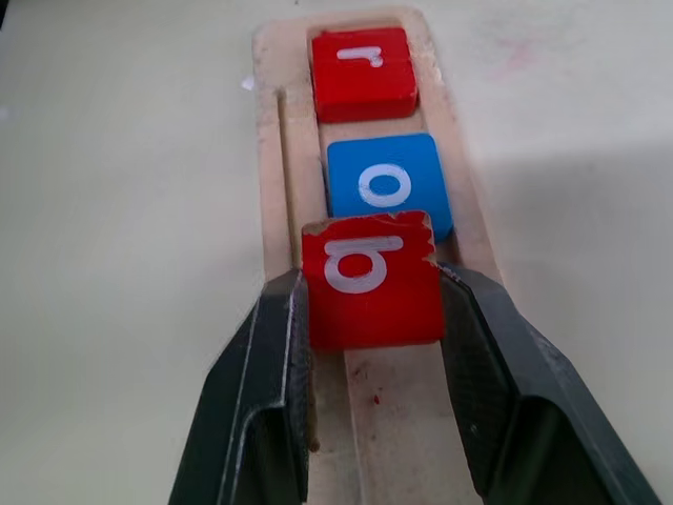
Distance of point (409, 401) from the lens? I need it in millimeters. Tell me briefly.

101 millimeters or so.

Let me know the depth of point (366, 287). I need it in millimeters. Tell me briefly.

Roughly 94 millimeters from the viewpoint.

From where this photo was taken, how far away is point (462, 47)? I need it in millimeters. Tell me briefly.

The camera is 149 millimeters from point (462, 47).

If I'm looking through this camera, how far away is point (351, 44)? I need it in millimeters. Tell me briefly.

The depth is 132 millimeters.

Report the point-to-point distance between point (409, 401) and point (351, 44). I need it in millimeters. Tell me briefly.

About 108 millimeters.

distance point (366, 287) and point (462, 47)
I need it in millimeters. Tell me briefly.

106 millimeters

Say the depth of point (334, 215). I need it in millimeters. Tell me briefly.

Around 113 millimeters.

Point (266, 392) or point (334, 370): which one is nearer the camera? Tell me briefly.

point (266, 392)

